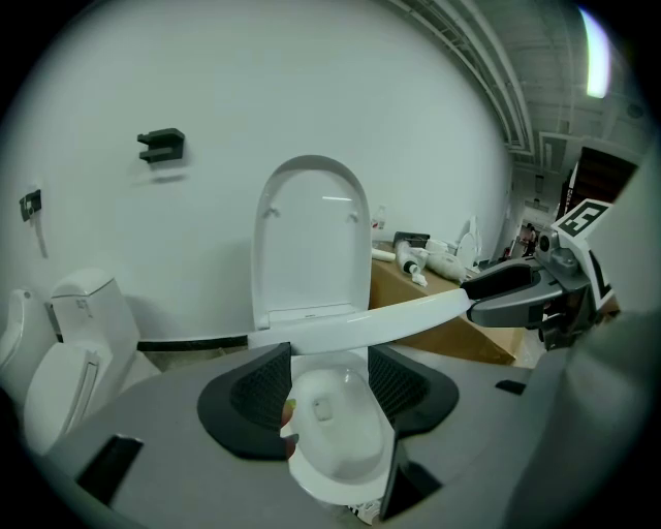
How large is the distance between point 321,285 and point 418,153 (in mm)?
1031

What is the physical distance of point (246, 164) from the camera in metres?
0.507

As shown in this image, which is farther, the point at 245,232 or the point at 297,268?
the point at 245,232

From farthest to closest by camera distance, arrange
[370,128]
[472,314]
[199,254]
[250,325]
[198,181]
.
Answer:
[250,325] > [370,128] > [199,254] > [198,181] > [472,314]

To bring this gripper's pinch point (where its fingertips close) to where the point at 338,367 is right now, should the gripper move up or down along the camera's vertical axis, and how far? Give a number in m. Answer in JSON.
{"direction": "down", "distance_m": 0.295}

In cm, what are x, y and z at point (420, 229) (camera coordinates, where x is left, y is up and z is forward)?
(-68.3, 27.3, 105.8)

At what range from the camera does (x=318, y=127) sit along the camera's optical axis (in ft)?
1.793

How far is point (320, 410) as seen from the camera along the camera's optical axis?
44.9 centimetres

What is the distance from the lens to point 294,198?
0.430 metres

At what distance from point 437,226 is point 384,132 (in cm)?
86.6

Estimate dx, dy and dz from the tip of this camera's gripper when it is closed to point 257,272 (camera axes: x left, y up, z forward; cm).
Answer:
(21.5, 3.5, 31.2)

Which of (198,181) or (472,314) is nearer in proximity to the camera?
(472,314)

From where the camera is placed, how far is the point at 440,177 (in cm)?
94.9

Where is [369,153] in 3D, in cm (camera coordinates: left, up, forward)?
(-20.0, 57.8, 68.2)

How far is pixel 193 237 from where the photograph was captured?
1.711ft

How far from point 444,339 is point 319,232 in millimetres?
461

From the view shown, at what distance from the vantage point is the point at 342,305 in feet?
1.843

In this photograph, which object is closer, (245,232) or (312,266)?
(312,266)

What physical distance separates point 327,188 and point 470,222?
1769 mm

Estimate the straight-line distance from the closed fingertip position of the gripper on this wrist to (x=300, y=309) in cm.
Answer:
42.7

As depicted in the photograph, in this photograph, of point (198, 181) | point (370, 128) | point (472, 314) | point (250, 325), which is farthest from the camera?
point (250, 325)

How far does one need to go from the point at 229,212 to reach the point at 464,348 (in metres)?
0.879

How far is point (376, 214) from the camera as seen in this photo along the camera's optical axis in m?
0.722

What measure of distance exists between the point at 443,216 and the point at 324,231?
122.5 centimetres

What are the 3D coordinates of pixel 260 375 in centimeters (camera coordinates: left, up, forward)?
(3.7, -5.8, 6.8)

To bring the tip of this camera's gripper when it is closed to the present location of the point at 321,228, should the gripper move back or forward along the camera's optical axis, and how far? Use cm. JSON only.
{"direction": "forward", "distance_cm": 36.9}

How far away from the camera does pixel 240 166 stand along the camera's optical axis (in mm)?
501
